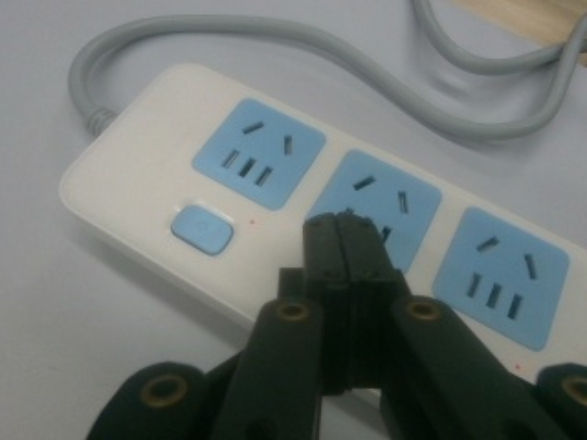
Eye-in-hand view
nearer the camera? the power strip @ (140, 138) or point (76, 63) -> power strip @ (140, 138)
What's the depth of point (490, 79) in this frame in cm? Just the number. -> 18.9
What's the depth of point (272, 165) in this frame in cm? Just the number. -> 13.1
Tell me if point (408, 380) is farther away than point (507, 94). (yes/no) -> no
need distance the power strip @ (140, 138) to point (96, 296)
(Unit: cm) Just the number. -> 5.7
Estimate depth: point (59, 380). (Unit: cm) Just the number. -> 12.9
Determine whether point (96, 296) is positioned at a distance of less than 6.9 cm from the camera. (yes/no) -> no
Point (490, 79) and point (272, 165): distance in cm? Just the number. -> 12.7
